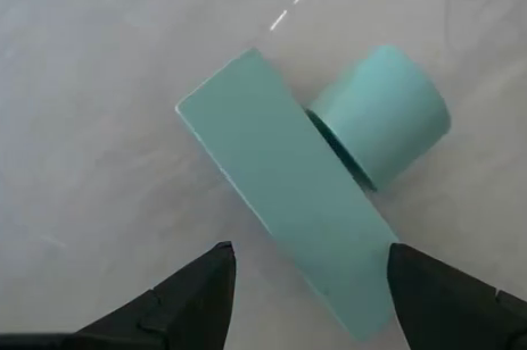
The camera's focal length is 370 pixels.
1. A person stands across from the camera looking straight at it. To that person, is the rounded mint green block seen at 381,111 on the left or right side of the mint green bar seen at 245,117?
left
2. To line the rounded mint green block seen at 381,111 up vertically with the mint green bar in the picture, must the rounded mint green block seen at 381,111 slide to the right?
no
